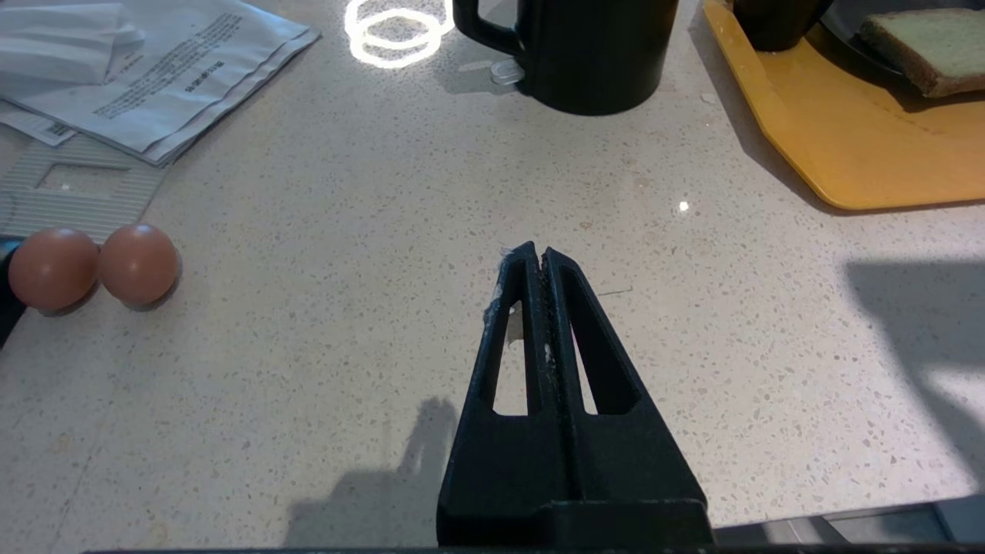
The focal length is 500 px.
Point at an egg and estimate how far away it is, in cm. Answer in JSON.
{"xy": [52, 268], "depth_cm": 33.1}
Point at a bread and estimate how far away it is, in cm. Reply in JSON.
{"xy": [928, 39], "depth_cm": 42.8}
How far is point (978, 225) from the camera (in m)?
0.372
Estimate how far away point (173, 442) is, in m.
0.303
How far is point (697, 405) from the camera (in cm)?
30.9
